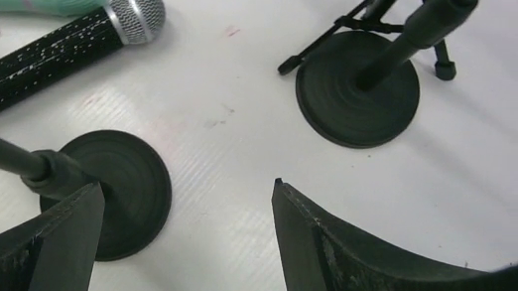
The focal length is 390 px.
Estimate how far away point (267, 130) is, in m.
0.35
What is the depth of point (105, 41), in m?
0.33
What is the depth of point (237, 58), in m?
0.36
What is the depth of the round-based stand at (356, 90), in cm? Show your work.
Actual span ≈ 10.2 cm
Edges: (317, 49), (398, 133)
Apparent span = sqrt((398 - 317)^2 + (133 - 49)^2) = 117 px
Depth = focal length * actual span / apparent span = 390 * 10.2 / 117 = 34.0 cm
